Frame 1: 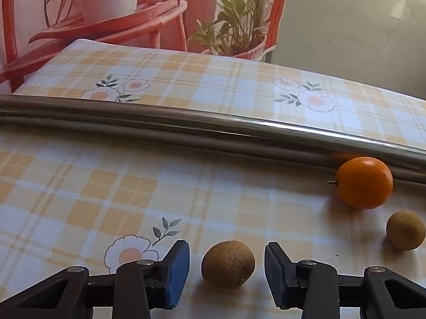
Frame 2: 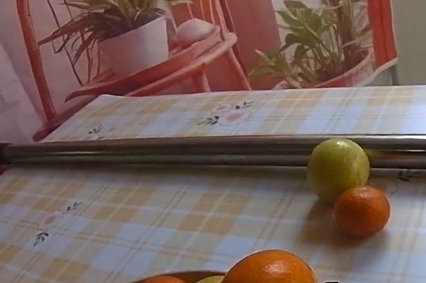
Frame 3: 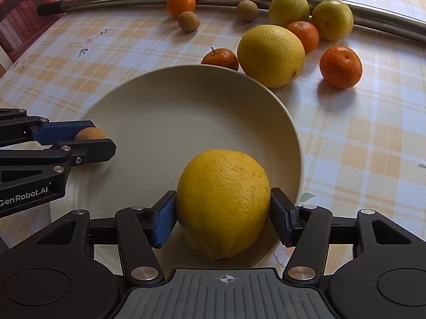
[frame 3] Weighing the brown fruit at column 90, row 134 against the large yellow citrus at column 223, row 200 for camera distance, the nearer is the large yellow citrus.
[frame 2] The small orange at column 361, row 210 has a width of 3.9 cm.
